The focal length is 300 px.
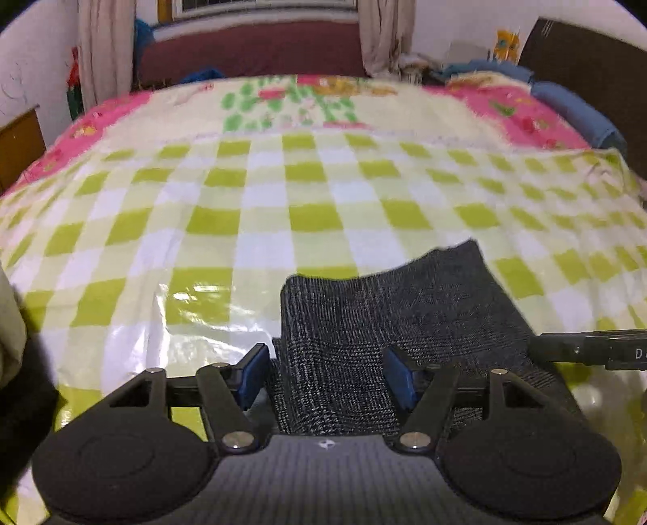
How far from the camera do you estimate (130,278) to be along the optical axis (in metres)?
0.243

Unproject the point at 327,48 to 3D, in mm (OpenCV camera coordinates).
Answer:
(0, -1511, 1546)

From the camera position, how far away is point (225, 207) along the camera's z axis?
1.101ft

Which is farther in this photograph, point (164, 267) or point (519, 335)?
point (164, 267)

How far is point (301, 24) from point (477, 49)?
1223 mm

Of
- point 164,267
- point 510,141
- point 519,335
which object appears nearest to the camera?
point 519,335

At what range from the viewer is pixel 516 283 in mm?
285

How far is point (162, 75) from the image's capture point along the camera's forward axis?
4.795 feet

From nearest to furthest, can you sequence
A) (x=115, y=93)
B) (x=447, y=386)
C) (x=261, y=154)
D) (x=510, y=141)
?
1. (x=447, y=386)
2. (x=261, y=154)
3. (x=510, y=141)
4. (x=115, y=93)

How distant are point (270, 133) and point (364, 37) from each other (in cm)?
167.9

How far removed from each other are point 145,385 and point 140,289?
190 mm

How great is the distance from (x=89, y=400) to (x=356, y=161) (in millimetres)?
449

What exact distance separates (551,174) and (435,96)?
50.0cm

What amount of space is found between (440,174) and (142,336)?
1.514 feet

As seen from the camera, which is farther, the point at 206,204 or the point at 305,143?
the point at 305,143

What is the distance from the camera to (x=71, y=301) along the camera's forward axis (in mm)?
223

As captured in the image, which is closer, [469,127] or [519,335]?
[519,335]

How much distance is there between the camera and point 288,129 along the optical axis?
523 mm

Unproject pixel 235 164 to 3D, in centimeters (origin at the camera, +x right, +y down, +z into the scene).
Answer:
(-13.9, -17.5, 41.9)

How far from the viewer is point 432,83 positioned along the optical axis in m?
1.372

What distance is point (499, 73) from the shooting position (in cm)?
87.7

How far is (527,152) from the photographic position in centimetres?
58.3

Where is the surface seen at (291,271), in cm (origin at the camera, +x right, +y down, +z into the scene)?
(-3.1, -0.7, 26.6)
